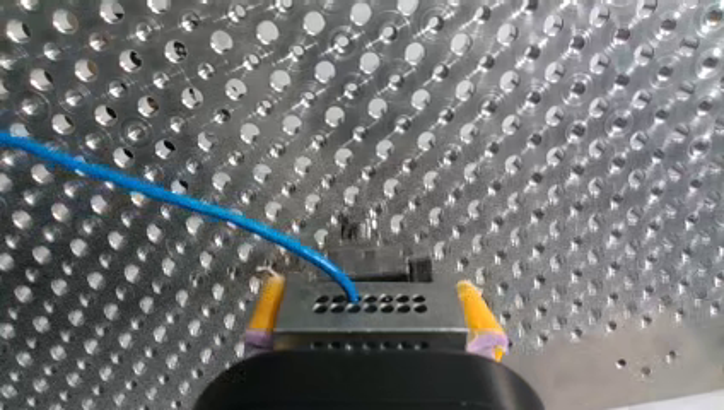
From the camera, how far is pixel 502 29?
0.222 meters

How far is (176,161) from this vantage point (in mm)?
242

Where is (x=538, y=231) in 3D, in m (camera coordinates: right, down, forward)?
(0.091, 0.006, 0.268)

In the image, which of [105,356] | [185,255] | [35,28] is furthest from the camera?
[105,356]

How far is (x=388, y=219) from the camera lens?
0.856 ft

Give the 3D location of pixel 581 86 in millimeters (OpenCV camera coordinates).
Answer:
(99, -61, 235)

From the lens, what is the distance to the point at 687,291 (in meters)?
0.289

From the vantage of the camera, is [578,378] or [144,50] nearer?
[144,50]

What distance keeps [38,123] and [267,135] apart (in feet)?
0.332

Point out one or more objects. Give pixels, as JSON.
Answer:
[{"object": "grey connector", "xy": [369, 310]}, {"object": "blue cable", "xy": [171, 199]}]

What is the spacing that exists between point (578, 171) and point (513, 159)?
0.111 ft

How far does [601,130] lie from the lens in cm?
24.5

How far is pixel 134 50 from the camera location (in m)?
0.219

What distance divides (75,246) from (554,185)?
0.242 metres

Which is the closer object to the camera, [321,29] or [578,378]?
[321,29]

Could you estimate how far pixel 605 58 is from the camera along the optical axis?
0.230 m

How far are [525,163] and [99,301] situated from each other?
23.2 centimetres

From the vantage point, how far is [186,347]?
294 mm
